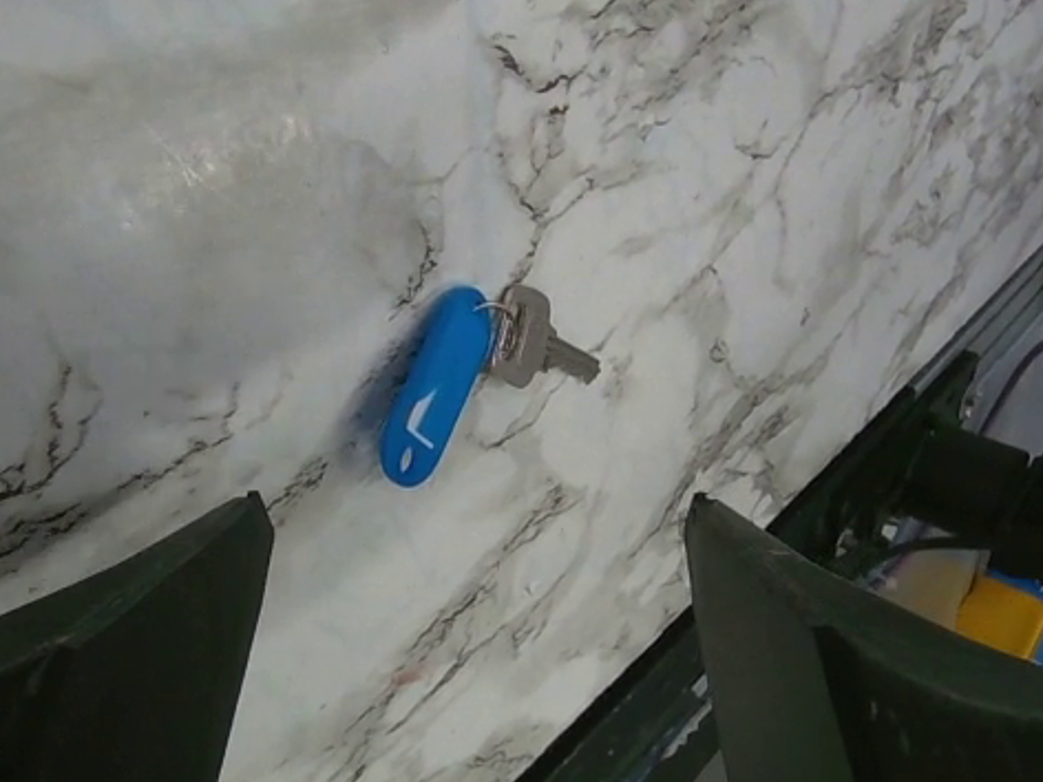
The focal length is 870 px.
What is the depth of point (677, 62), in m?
0.232
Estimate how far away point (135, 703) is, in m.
0.099
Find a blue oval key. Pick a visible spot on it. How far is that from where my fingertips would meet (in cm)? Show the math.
Where the fingertips would meet: pixel (474, 521), depth ≈ 14.9 cm
Blue oval key: pixel (454, 352), depth ≈ 19.5 cm
Ahead = object depth - fingertip depth = 19.5 - 14.9 = 4.6 cm
Right of the fingertips ≈ -0.7 cm
Down from the fingertips ≈ -3.2 cm
Distance = √(ahead² + right² + down²) = √(4.6² + (-0.7)² + (-3.2)²) = 5.6 cm
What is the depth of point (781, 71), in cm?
27.4
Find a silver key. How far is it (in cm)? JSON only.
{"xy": [529, 347], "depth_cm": 22.2}
